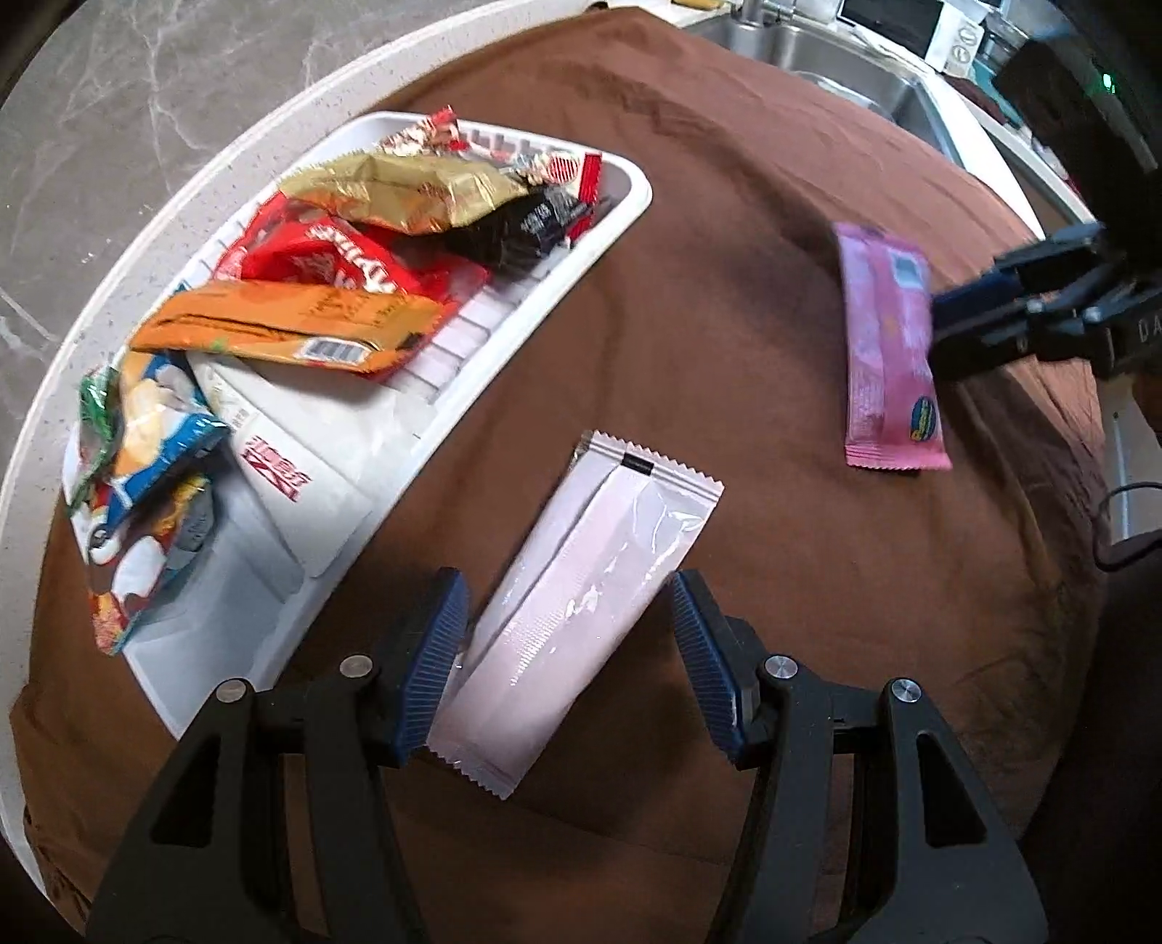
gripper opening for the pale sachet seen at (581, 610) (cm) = 3.6
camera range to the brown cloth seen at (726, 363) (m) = 0.151
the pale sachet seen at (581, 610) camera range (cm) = 11.3
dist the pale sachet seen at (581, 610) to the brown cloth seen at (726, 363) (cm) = 9.9
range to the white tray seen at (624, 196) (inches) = 5.8
